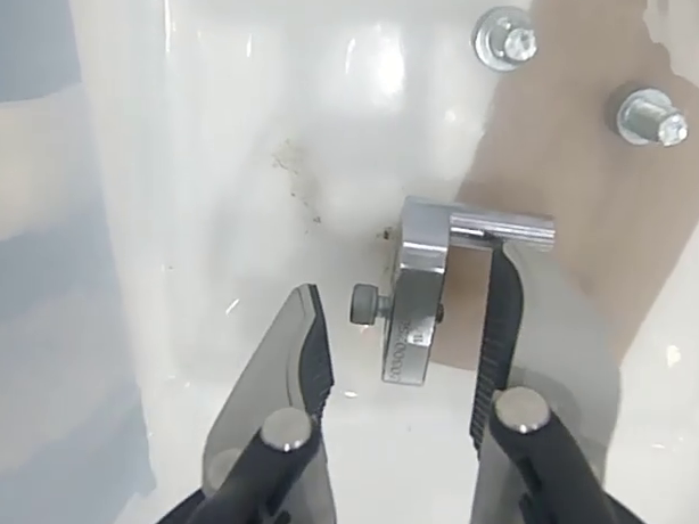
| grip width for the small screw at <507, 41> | 13 millimetres |
